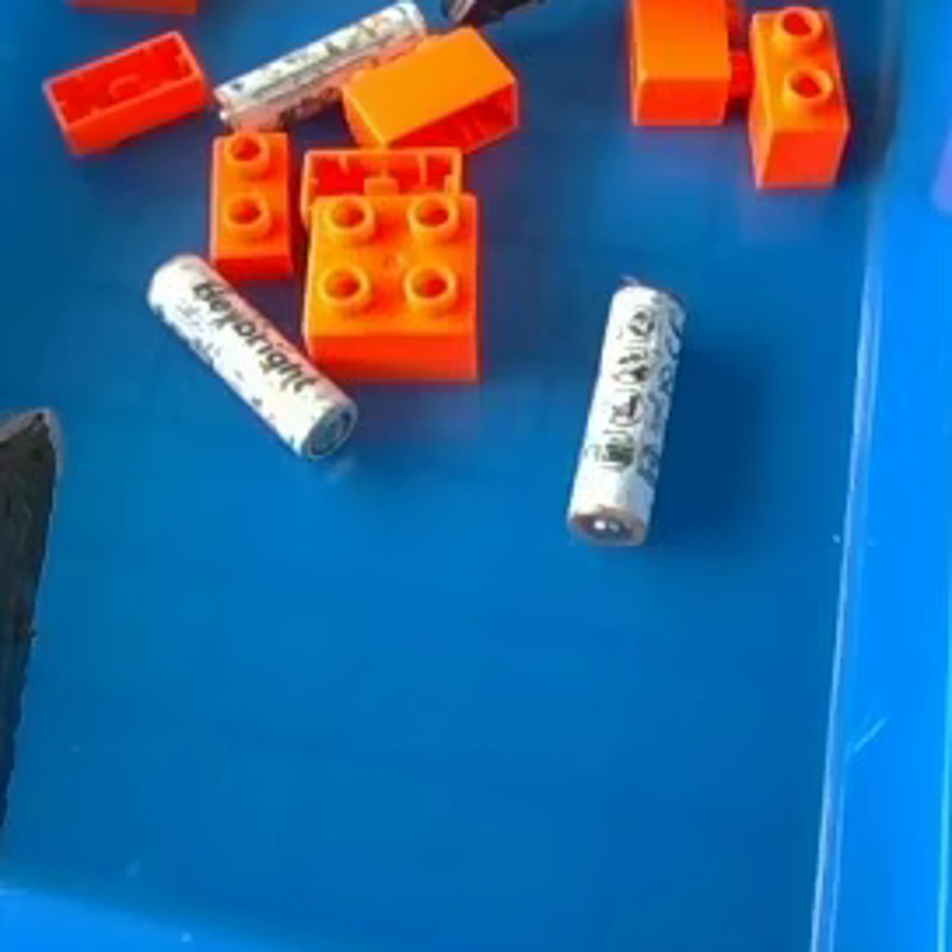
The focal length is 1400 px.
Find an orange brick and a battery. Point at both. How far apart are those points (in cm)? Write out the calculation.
Orange brick: pixel (446, 96), depth: about 26.7 cm
Battery: pixel (190, 292), depth: about 25.2 cm
Difference across the image: about 6.0 cm
Depth difference = 26.7 - 25.2 = 1.5 cm
Distance = sqrt(difference across the image^2 + depth difference^2) = sqrt(6.0^2 + 1.5^2) = 6.2 cm
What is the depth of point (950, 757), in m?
0.16
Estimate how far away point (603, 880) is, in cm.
20.6
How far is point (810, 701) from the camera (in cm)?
21.7
